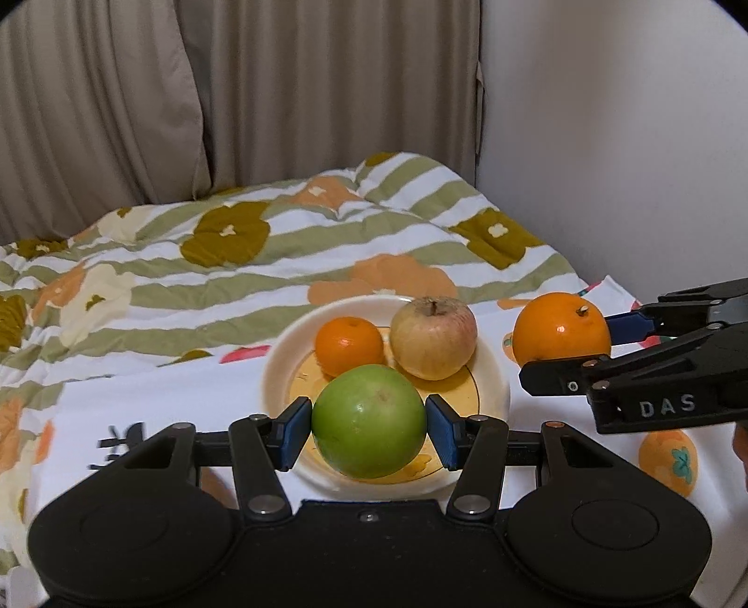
Under the rule 'ignore the green apple at 368,419 unless it is the farther of it and the pale apple at 433,342 from the lens', is the green apple at 368,419 ignored?
Answer:
yes
Is the green apple at 368,419's pixel column index in the image lower than the large orange at 559,329's?
Answer:
yes
If the robot exchanged the positions of the green apple at 368,419 and the large orange at 559,329, would the green apple at 368,419 appear on the right or left of the large orange at 559,329?
Answer:
right
